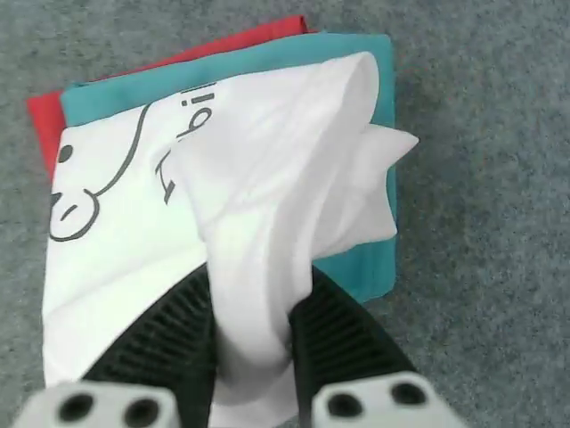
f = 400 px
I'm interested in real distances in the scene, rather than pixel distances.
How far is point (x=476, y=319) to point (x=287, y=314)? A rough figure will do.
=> ~8 in
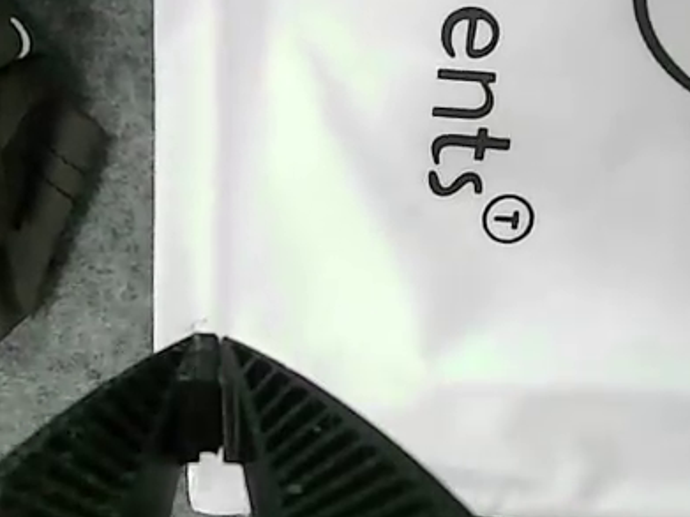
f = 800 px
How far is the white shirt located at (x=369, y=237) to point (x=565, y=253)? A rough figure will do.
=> ~2 in
